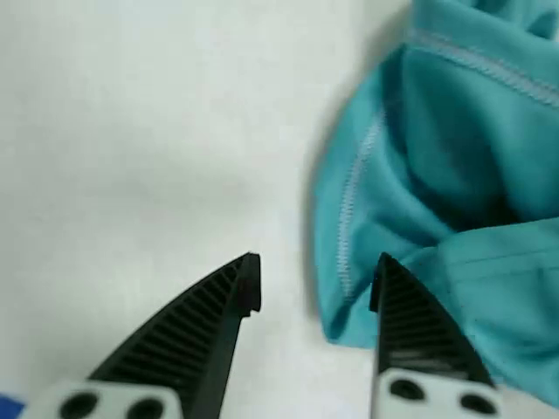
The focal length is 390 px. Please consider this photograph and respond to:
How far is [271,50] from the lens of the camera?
0.605 ft

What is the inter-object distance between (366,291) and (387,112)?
0.277 feet

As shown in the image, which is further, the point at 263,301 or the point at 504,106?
the point at 263,301

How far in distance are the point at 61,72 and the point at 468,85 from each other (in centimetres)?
18.7

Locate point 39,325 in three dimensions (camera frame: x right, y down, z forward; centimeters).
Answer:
(-12.7, 6.2, 20.9)

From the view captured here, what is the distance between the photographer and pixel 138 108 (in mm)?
192

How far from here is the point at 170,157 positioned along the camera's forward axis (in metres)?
0.194

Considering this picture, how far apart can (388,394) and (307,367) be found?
13.6cm

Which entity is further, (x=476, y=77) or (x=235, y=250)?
(x=235, y=250)

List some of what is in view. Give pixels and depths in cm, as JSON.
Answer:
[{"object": "white table", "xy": [132, 131], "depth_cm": 19.4}, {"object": "teal shirt", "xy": [445, 175], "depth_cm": 17.7}]

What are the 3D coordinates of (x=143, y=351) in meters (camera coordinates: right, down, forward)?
(-0.030, 0.032, 0.088)

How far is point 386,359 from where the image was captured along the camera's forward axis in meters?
0.084

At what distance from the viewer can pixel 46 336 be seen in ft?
0.688

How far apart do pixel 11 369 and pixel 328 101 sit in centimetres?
22.0

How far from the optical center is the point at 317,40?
182 mm

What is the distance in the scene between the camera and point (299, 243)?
194mm

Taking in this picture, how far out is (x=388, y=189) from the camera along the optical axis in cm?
18.1
